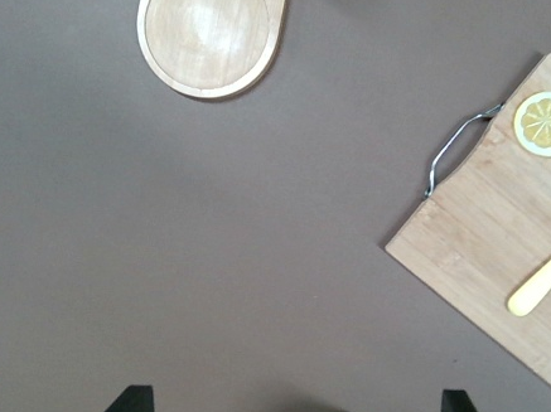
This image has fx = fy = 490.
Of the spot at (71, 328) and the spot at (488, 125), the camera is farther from the spot at (71, 328).
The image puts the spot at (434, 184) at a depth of 457 millimeters.
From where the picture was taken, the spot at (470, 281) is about 443 millimeters away.
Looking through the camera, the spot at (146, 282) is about 505 millimeters away.
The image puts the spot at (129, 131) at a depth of 504 millimeters.
